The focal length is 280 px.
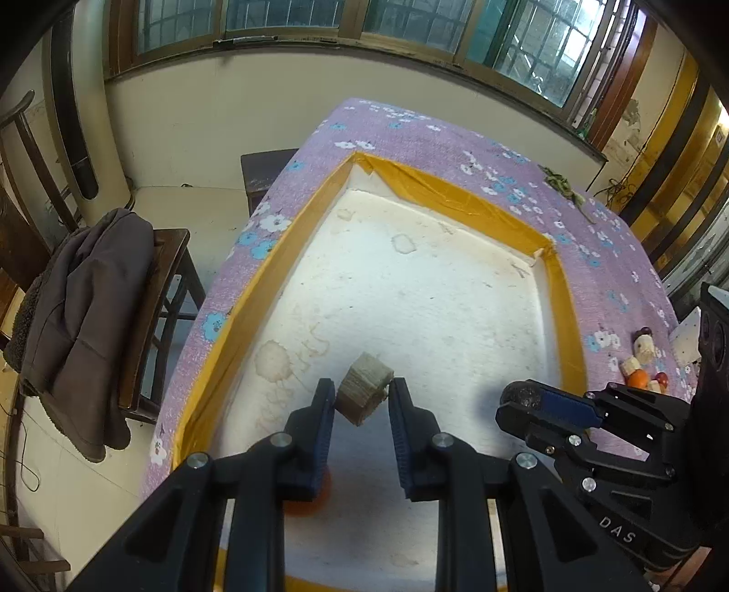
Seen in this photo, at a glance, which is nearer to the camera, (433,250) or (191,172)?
(433,250)

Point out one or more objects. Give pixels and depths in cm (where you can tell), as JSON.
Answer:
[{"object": "cream wall", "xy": [218, 114], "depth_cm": 96.9}, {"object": "dark wooden chair", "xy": [147, 311], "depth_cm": 43.0}, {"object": "gray coat", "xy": [82, 318]}, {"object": "fruit chunk", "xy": [364, 387], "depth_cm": 10.7}]

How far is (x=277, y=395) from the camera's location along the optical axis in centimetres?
14.5

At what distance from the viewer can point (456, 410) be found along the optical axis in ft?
0.539

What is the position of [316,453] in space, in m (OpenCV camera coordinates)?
(-0.013, 0.042, 0.076)

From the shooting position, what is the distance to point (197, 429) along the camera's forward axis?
0.099 meters

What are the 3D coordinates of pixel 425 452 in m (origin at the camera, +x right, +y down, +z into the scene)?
(0.020, 0.042, 0.075)

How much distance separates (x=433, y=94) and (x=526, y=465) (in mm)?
1277

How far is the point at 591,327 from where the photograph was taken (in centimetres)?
24.1

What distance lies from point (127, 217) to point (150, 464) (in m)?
0.645

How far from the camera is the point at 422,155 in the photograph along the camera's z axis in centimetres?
35.4

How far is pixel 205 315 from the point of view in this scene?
167mm

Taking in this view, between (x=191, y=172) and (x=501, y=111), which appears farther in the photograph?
(x=191, y=172)

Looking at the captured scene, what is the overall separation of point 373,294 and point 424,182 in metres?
0.131

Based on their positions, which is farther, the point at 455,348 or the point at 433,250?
the point at 433,250

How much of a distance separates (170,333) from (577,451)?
28.38 inches

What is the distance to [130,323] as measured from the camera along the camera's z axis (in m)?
0.395

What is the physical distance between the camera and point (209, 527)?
0.049 metres
